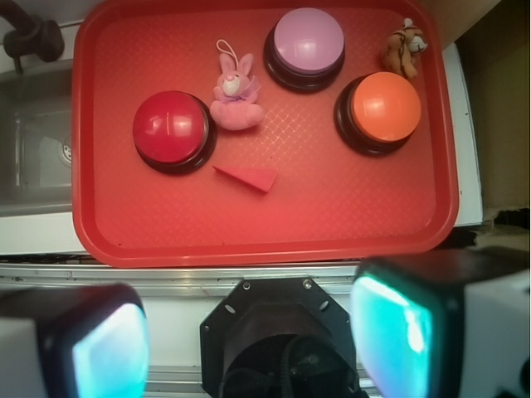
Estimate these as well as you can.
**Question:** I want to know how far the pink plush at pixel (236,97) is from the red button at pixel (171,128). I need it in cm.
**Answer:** 7.3 cm.

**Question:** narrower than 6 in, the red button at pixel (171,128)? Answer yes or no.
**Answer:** Yes.

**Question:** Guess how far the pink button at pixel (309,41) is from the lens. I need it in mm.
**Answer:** 266 mm.

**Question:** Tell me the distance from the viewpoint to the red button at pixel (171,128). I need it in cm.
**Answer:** 26.8 cm.

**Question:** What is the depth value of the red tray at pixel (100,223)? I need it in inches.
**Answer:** 11.8 in.

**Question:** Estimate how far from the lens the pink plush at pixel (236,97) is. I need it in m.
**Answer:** 0.273 m.

